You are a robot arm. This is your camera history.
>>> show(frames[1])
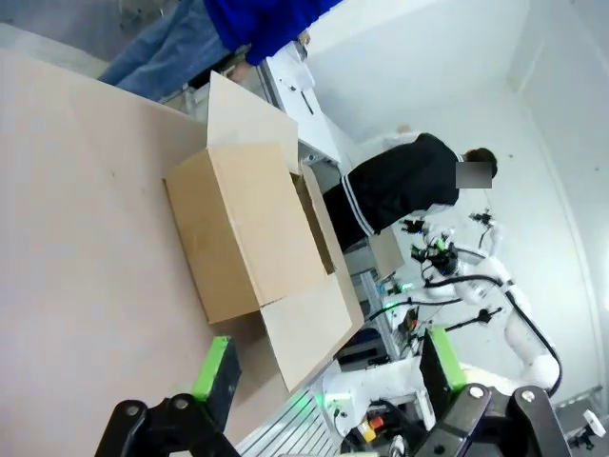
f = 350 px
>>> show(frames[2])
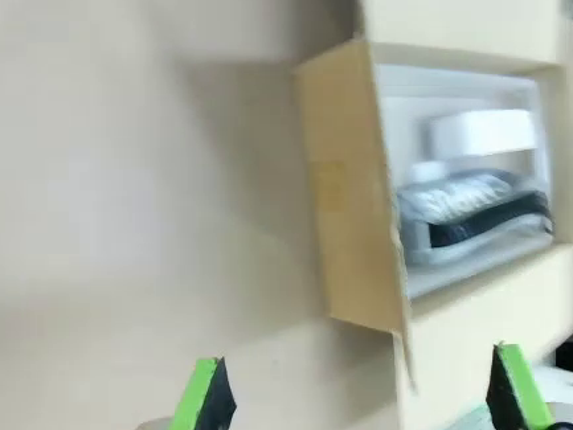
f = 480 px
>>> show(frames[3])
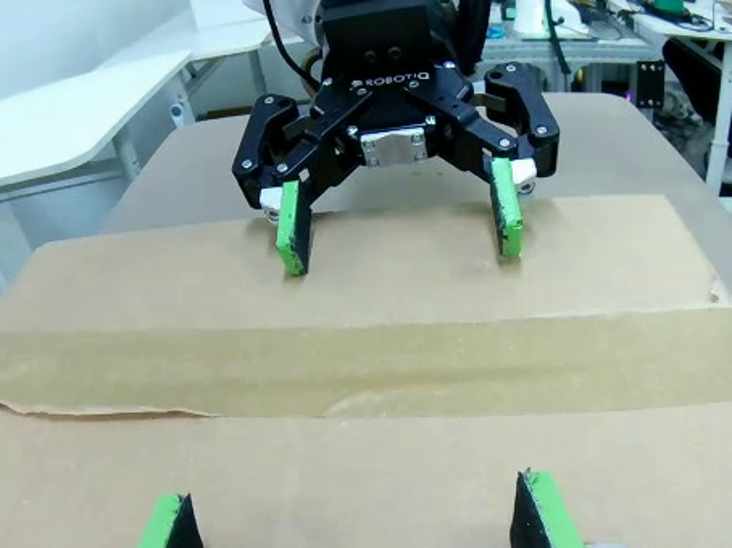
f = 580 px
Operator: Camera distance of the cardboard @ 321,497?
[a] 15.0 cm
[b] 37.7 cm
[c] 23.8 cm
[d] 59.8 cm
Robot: a
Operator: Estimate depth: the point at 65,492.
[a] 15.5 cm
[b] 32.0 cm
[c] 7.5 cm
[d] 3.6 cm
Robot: a
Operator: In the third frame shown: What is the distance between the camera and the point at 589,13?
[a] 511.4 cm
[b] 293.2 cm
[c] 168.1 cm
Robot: c
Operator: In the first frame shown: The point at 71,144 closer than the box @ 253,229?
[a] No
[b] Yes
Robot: b
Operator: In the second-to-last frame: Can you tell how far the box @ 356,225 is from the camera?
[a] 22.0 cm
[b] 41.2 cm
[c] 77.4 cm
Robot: b
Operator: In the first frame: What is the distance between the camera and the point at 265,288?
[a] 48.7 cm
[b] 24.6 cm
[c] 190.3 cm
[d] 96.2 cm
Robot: a
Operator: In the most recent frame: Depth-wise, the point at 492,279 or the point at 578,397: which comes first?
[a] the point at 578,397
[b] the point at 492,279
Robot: a
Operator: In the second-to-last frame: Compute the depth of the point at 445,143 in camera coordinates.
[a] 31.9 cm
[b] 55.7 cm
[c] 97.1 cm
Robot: b
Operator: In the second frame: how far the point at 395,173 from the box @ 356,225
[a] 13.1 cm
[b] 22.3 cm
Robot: a
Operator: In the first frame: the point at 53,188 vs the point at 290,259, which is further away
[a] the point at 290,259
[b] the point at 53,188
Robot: a
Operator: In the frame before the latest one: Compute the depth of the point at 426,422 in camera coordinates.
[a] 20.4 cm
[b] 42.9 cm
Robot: b
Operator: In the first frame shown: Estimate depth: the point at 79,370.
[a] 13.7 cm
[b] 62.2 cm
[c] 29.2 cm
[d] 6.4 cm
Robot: c
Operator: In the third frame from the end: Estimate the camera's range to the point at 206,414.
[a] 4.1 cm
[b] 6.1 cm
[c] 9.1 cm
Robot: c
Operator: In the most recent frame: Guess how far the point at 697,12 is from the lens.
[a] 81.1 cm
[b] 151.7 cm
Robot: b
